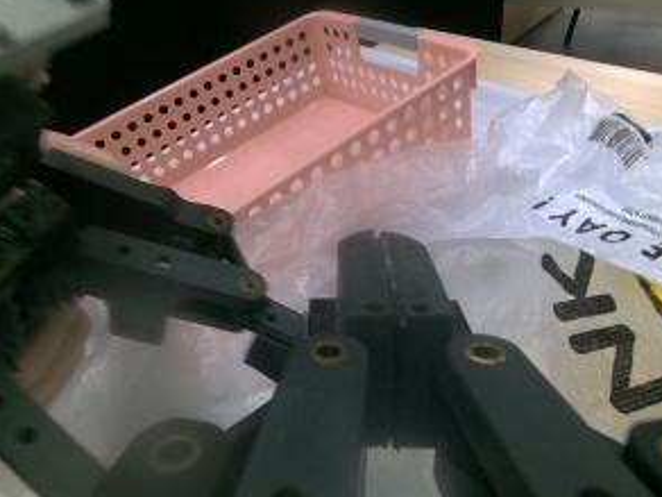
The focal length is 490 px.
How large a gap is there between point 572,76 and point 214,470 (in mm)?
349

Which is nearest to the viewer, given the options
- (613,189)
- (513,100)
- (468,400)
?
(468,400)

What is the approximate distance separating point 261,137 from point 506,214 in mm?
268

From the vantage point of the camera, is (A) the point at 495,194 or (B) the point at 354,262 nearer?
(B) the point at 354,262

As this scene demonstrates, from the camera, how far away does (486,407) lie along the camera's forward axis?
0.232 feet

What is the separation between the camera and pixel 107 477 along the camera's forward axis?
6.1cm

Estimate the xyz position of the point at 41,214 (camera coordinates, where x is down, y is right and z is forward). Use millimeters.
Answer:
(-7, -60, 101)

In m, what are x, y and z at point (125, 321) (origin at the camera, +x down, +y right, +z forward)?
(0.023, -0.064, 0.154)

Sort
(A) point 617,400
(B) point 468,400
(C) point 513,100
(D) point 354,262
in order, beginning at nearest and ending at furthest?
(B) point 468,400 < (D) point 354,262 < (A) point 617,400 < (C) point 513,100

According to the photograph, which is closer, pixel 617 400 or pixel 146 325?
pixel 146 325

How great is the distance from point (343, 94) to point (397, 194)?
20.8cm

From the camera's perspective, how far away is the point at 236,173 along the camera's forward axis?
45.3 cm

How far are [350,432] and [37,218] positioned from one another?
7.7cm

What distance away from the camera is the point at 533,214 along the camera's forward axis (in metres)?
0.301

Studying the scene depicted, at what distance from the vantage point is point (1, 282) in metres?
0.091

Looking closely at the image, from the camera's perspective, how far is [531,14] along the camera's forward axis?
75.01 inches

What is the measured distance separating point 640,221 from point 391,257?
0.222m

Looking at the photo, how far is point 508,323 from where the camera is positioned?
0.840 ft

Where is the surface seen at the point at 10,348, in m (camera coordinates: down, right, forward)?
(0.019, -0.063, 0.096)

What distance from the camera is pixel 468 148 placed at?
12.46 inches

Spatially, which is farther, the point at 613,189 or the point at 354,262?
the point at 613,189

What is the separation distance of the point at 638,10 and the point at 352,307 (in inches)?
64.18

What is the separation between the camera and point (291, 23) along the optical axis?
45.8 cm
